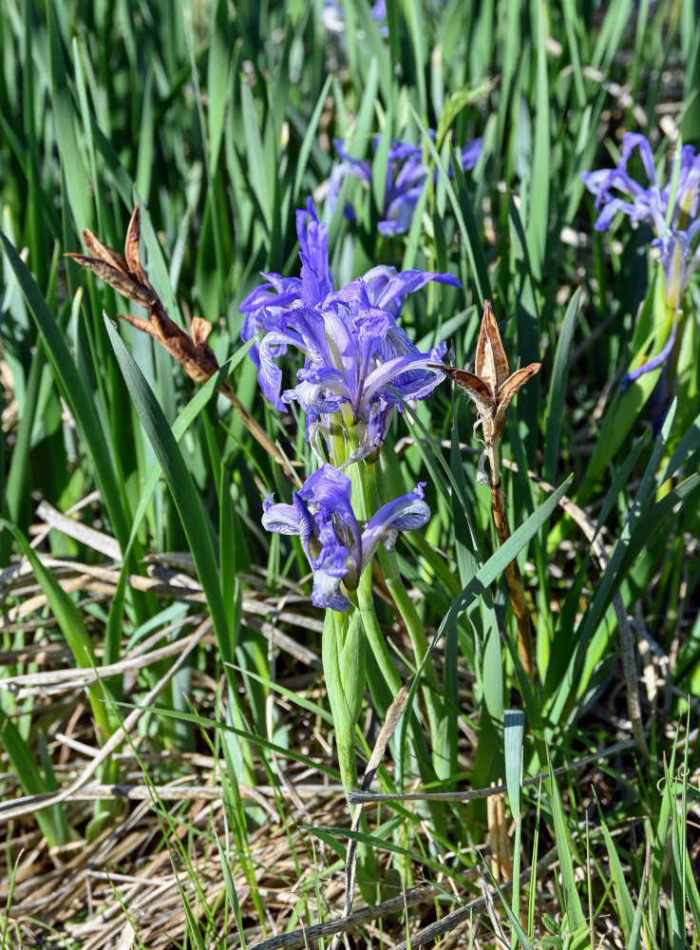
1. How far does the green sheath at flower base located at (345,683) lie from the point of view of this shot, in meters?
Maybe 0.444 meters.
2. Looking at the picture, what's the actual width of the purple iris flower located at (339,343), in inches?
Somewhere near 3.0 inches.
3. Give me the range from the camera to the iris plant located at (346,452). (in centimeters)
The iris plant located at (346,452) sits about 43.8 centimeters away.
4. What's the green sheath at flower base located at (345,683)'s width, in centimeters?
That'd be about 1.3 centimeters.
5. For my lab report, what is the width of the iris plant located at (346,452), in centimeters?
The iris plant located at (346,452): about 6.9 centimeters.
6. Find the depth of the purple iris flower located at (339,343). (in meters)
Roughly 0.434 meters.
